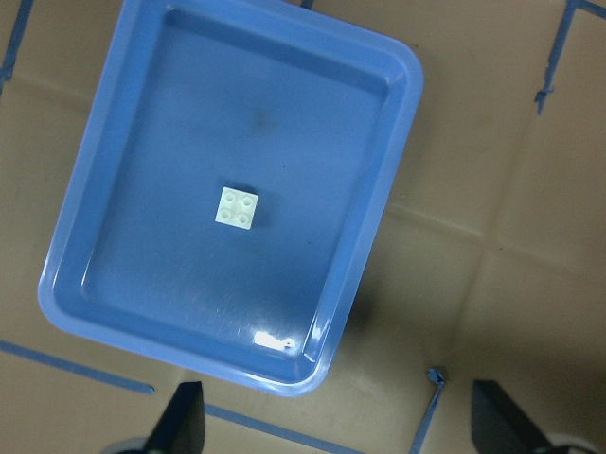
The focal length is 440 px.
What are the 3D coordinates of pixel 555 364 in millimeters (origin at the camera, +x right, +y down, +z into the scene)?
(251, 136, 439)

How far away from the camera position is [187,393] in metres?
0.134

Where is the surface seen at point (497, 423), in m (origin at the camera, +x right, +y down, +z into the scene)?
(0.055, 0.055, 0.125)

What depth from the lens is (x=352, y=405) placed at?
431 millimetres

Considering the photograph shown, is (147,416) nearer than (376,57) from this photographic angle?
No

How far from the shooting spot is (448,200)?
0.423m

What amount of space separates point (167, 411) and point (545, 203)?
417mm

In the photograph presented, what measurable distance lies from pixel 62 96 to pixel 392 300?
0.361 metres

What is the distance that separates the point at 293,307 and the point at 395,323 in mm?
101

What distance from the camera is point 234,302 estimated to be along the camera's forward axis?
0.418m

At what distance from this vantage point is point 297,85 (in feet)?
1.342

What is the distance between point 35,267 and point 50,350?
8.0 cm

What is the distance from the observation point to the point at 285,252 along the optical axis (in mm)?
417

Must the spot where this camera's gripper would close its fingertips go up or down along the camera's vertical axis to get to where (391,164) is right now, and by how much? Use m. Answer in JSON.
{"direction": "up", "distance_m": 0.115}

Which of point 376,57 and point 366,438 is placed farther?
point 366,438

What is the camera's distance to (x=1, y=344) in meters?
0.410

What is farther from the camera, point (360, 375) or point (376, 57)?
point (360, 375)

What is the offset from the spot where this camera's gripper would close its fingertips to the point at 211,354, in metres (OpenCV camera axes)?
(-0.096, 0.055, 0.233)

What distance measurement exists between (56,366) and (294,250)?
0.250 meters

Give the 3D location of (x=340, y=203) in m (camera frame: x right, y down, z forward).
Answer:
(0.033, -0.024, 0.416)

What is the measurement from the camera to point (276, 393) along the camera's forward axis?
39.0cm

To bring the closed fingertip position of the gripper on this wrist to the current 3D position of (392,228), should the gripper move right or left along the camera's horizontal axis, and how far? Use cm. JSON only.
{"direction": "right", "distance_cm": 7.1}

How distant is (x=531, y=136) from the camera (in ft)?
1.389

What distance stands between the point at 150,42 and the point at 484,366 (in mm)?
441

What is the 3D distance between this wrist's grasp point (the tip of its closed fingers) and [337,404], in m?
0.294
